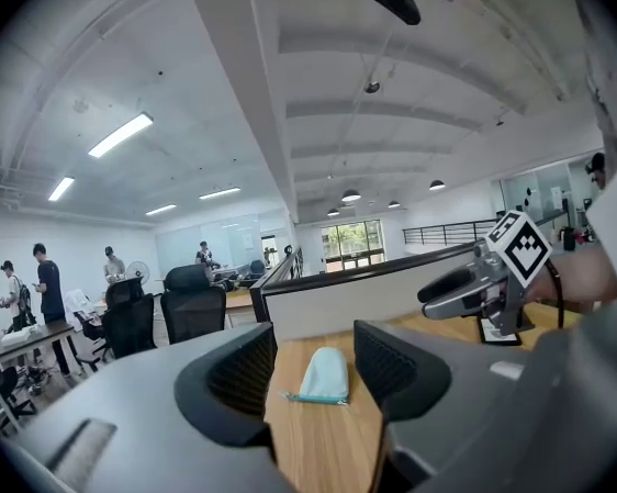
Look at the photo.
**Question:** I need to know which of the spot at x=381, y=101 and the spot at x=183, y=289 is farther from the camera.
**Answer:** The spot at x=381, y=101

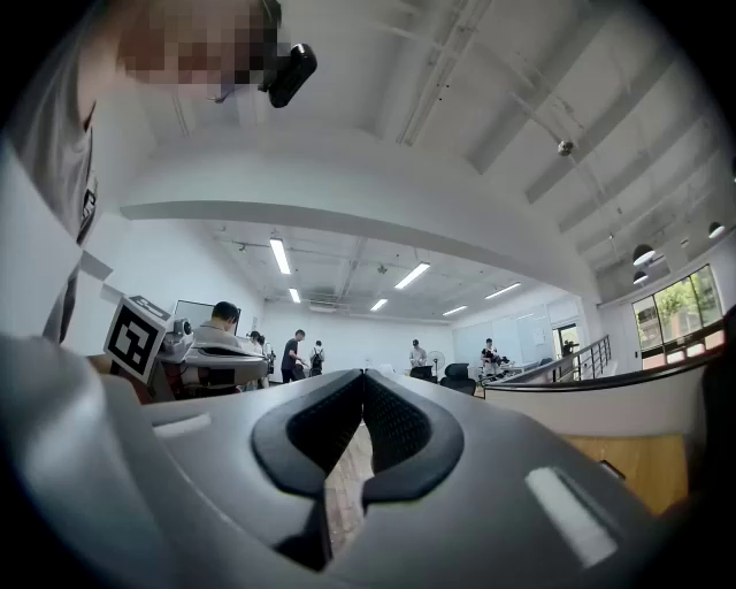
**Question:** I need to know which of the spot at x=454, y=266 and the spot at x=367, y=166 is farther from the camera.
**Answer:** The spot at x=454, y=266

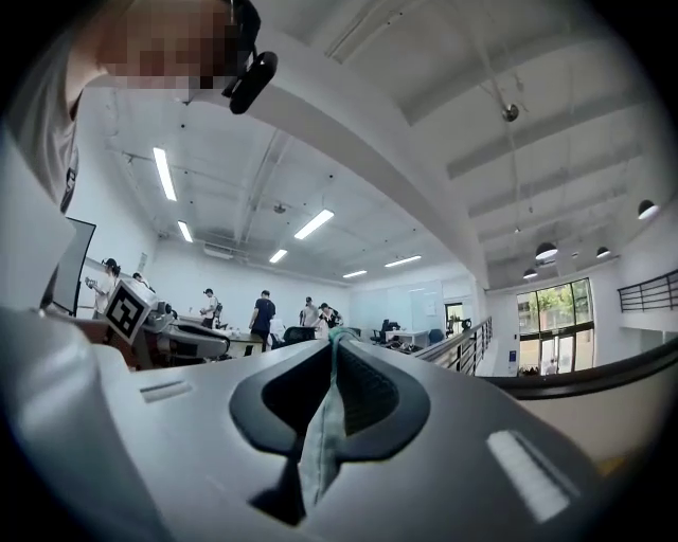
**Question:** I need to know which of the spot at x=269, y=221 and the spot at x=333, y=234 is farther from the camera.
**Answer:** The spot at x=333, y=234

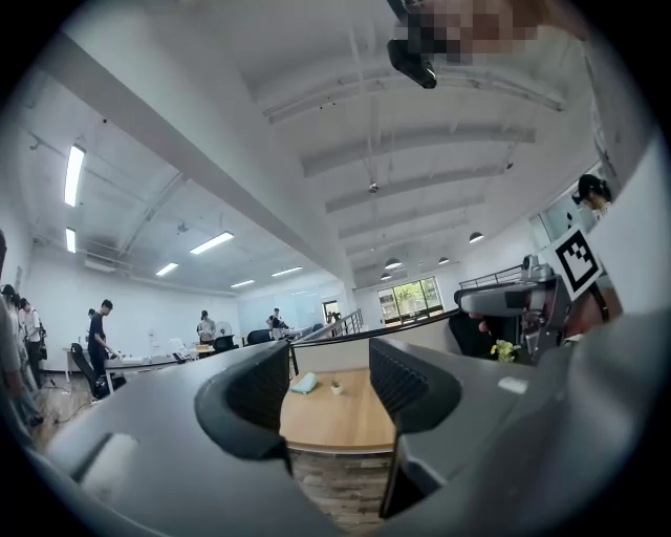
**Question:** I need to know which of the spot at x=445, y=146 and the spot at x=237, y=172 is farther from the camera.
**Answer:** The spot at x=445, y=146

